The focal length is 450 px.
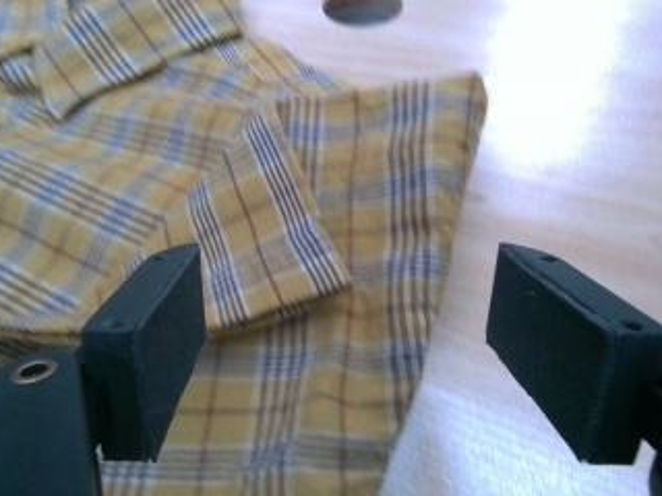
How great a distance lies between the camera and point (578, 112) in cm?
22.0

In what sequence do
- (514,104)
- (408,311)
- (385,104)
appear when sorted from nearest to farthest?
(408,311) → (385,104) → (514,104)

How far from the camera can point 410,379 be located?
0.462 feet

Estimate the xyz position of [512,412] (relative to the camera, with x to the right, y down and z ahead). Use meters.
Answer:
(0.057, 0.052, 0.144)

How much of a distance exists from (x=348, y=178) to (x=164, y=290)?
0.112m

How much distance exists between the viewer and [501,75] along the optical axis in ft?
0.777

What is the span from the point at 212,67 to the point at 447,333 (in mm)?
177

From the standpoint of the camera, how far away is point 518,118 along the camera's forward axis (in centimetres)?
21.8

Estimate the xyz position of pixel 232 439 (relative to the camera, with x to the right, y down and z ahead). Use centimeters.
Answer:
(-3.0, 5.9, 13.7)

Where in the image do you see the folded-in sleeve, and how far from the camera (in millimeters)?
(269, 242), 162 millimeters

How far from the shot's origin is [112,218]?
17.9 cm

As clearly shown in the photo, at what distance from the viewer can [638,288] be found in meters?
0.167

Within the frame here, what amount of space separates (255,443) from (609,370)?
103 mm

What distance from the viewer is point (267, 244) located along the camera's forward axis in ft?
0.533

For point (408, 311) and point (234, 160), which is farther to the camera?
point (234, 160)

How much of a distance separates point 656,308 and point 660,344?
4.63 inches

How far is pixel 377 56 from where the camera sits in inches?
9.75

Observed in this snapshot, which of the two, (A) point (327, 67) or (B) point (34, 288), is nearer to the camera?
(B) point (34, 288)
